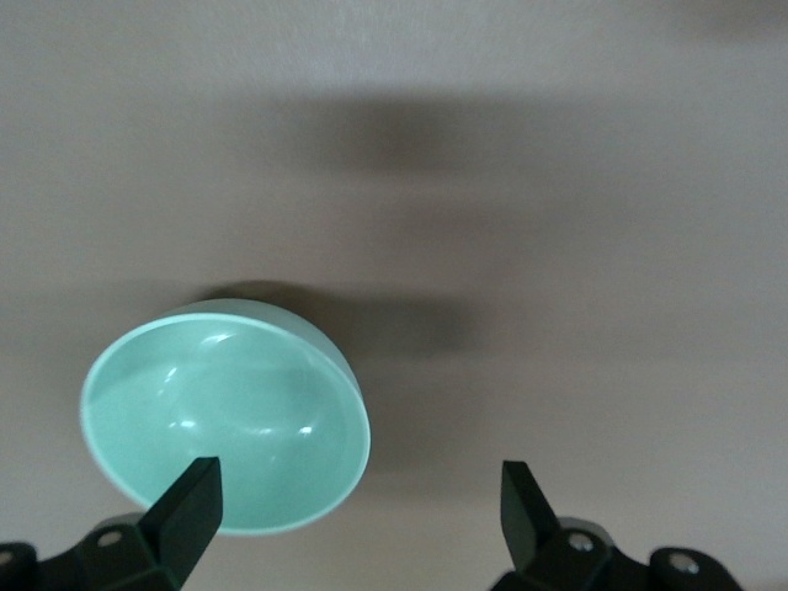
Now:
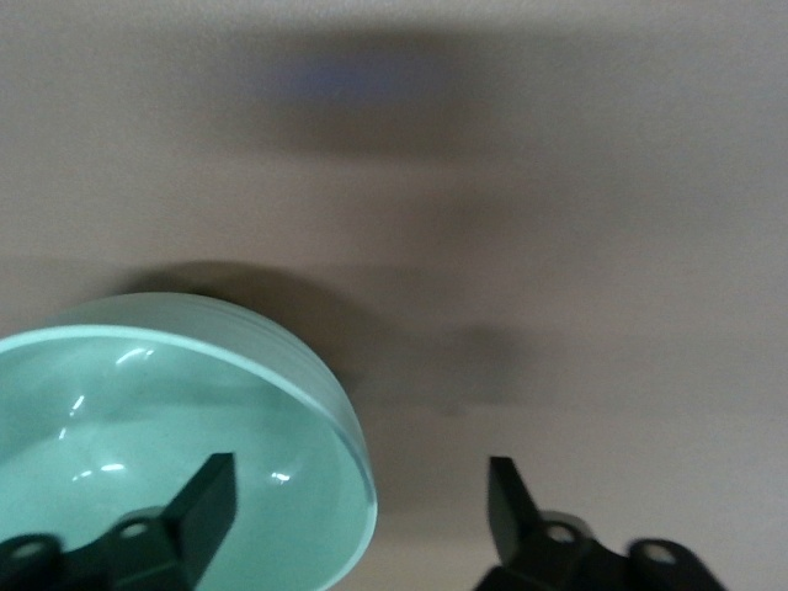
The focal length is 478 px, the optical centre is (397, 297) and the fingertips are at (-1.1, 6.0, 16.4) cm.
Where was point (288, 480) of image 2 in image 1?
[309, 436]
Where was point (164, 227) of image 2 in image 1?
[230, 257]
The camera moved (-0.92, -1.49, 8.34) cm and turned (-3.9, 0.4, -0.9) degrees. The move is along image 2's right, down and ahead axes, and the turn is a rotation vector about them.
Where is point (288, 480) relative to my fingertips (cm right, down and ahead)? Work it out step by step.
In image 1: (309, 436)
Lens distortion: small
With the camera's turn undone = (309, 436) rotated by (3.9, -0.4, 0.9) degrees = (305, 400)
Shift in y = 400 - 480 = -80 px
Pixels from centre = 400 - 297 = 103 px
Depth = (focal length * move down - pixels from centre * move ahead) / shift = (478 * (-1.49) - 103 * 8.34) / (-80) = (-712.22 - 859.02) / (-80) = -1571.24 / (-80) = 19.6 cm
Right of the camera = (x - centre x) * depth / focal length = (288 - 397) * 19.6 / 478 = -4.5 cm
Down from the camera = (y - centre y) * depth / focal length = (480 - 297) * 19.6 / 478 = 7.5 cm
Offset = (right, down, depth) - fingertips = (-4.5, 7.5, 19.6) - (-1.1, 6.0, 16.4) = (-3.4, 1.5, 3.2) cm
Between the fingers? no
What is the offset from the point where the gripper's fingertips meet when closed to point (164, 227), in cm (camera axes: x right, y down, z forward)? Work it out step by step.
In image 1: (230, 257)
Lens distortion: small
With the camera's turn undone = (230, 257) rotated by (3.9, -0.4, 0.9) degrees = (226, 221)
Shift in x = 226 - 164 = 62 px
Pixels from centre = 226 - 397 = -171 px
Depth = (focal length * move right - pixels from centre * move ahead) / shift = (478 * (-0.92) - (-171) * 8.34) / 62 = (-439.76 - (-1426.14)) / 62 = 986.38 / 62 = 15.9 cm
Right of the camera = (x - centre x) * depth / focal length = (164 - 397) * 15.9 / 478 = -7.8 cm
Down from the camera = (y - centre y) * depth / focal length = (227 - 297) * 15.9 / 478 = -2.3 cm
Offset = (right, down, depth) - fingertips = (-7.8, -2.3, 15.9) - (-1.1, 6.0, 16.4) = (-6.7, -8.3, -0.5) cm
Between the fingers? no
